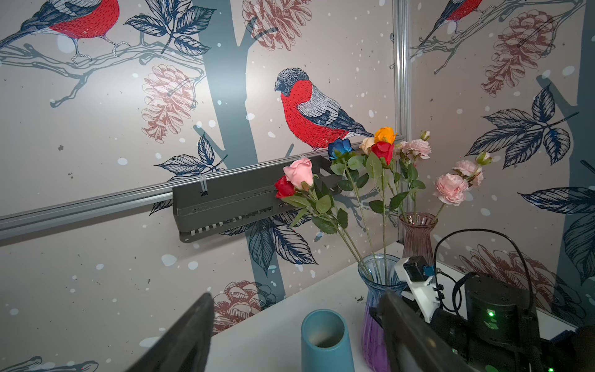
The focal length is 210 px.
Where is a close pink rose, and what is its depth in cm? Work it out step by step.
Position in the image: (451, 185)
Edges: (446, 203), (455, 174)
Size in pixels = sqrt((455 - 446)^2 + (203 - 174)^2) = 30 px
Actual size ≈ 7.2 cm
Depth = focal length * actual size / size in pixels = 210 * 7.2 / 30 = 50.4 cm
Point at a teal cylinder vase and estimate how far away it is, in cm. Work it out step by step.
Position in the image: (327, 355)
Edges: (301, 340), (349, 340)
Size in pixels = 349 - 301 = 48 px
Actual size ≈ 7.0 cm
Depth = focal length * actual size / size in pixels = 210 * 7.0 / 48 = 30.6 cm
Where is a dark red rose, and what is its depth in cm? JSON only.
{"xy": [286, 188], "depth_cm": 41.8}
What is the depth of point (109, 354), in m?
0.505
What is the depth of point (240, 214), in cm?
44.2
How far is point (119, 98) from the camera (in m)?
0.459
